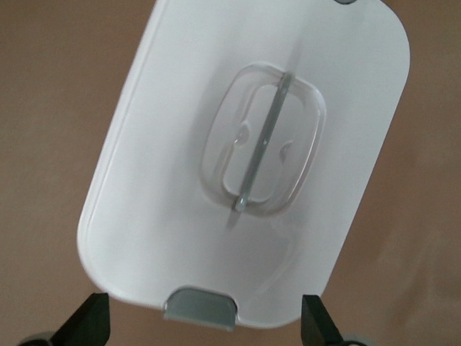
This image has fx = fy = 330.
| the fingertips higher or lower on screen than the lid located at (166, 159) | Lower |
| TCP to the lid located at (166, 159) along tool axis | 3.9 inches |
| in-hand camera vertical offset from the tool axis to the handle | Up: 3.0 inches |
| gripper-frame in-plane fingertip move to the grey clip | Left: 0.5 inches, down: 2.3 inches |
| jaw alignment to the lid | Left: 1.5 inches, up: 2.7 inches |
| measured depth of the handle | 11.1 inches |
